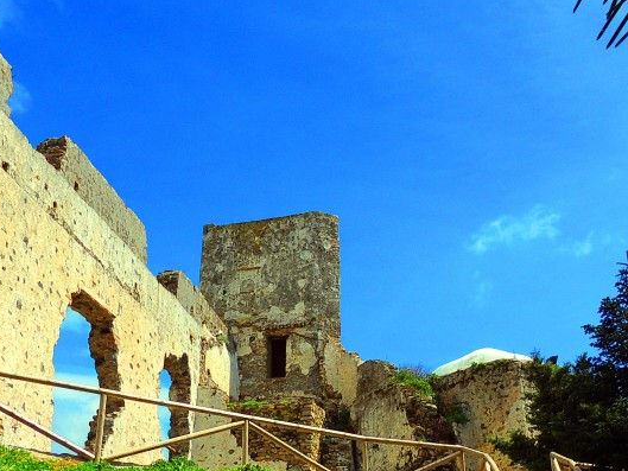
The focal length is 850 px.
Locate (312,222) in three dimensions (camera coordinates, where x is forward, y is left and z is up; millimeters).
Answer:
(22848, 15, 349)

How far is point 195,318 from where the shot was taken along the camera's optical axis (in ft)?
61.7

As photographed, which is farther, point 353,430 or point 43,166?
point 353,430

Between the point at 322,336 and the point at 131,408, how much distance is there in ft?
25.8

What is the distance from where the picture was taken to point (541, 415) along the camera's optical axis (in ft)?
44.8

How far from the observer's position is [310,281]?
22009mm

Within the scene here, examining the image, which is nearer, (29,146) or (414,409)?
(29,146)

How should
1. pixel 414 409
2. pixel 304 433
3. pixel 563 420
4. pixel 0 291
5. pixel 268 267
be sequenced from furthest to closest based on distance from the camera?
pixel 268 267 → pixel 414 409 → pixel 304 433 → pixel 563 420 → pixel 0 291

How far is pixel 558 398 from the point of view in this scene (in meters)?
13.8

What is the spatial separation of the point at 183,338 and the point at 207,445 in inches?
111

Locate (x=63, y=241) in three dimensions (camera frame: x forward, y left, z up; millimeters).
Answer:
(12423, 3581, -85)

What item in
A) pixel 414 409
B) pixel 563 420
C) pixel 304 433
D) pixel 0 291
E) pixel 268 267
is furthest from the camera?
pixel 268 267

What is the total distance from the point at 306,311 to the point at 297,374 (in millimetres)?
1643

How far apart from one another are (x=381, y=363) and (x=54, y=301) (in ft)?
33.8

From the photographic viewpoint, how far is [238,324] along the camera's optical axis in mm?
22129

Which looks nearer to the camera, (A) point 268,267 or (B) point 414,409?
(B) point 414,409

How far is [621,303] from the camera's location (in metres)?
12.8

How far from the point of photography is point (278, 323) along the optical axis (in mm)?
21739

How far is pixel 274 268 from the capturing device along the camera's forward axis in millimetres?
22435

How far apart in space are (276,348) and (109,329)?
8.54m

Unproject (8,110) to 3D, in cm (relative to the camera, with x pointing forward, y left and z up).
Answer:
(1146, 402, 165)

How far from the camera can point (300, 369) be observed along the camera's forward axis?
826 inches

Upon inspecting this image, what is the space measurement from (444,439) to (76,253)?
372 inches
